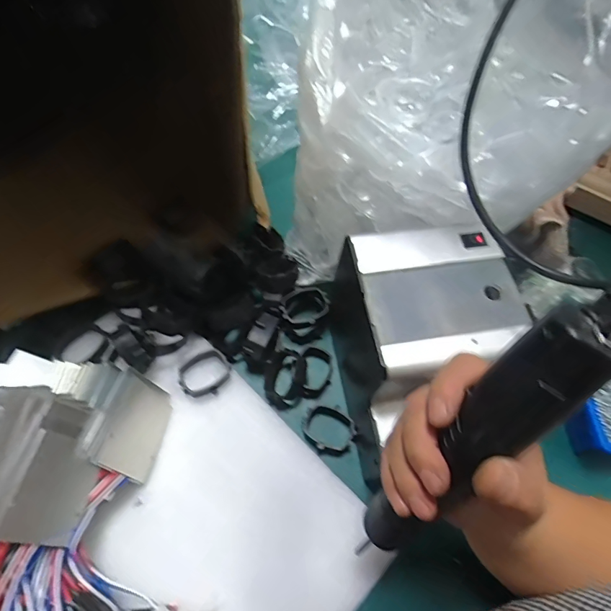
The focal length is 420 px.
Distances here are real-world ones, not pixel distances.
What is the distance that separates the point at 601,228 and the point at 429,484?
49.2 centimetres

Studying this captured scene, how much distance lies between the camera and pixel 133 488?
0.358m

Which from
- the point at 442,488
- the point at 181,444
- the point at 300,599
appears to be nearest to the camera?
the point at 442,488

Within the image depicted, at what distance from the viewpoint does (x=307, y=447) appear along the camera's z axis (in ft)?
1.266

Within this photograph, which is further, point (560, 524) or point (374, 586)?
point (374, 586)

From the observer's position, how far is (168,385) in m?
0.401

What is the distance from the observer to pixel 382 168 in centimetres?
32.7

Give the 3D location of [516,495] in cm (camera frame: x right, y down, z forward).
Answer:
(9.5, 8.5, 18.6)

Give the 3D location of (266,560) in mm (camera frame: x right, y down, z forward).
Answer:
(-33, 214, 349)

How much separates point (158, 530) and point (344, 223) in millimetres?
315

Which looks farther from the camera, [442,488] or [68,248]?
[68,248]

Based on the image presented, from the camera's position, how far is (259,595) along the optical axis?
1.110ft

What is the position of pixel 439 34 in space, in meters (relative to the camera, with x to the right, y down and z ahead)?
(0.121, -0.245, 0.376)

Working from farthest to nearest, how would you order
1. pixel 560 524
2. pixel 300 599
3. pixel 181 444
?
pixel 181 444 > pixel 300 599 > pixel 560 524

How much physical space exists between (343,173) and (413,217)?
0.233 feet

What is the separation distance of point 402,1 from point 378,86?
0.313 ft

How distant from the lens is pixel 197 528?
35.4 centimetres

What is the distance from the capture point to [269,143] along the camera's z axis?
0.528 m

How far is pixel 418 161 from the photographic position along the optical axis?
0.983 feet

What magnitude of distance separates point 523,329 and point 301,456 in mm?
218

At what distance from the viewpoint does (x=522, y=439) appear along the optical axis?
7.91 inches

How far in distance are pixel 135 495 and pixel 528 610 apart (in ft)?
1.003

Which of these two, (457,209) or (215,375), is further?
(215,375)
